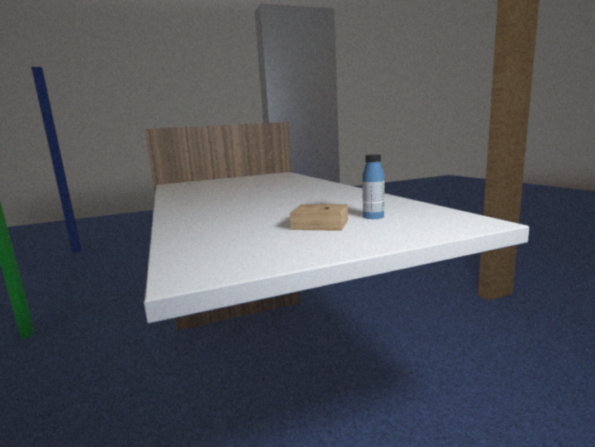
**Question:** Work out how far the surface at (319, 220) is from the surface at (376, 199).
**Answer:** 0.133 m.

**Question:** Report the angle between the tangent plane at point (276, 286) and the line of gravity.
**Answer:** 0°.

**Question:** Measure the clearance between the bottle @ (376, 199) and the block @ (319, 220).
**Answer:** 0.036 m.

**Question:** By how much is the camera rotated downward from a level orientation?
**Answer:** 14°.

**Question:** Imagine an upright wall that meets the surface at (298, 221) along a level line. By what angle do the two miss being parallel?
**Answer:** 0°.

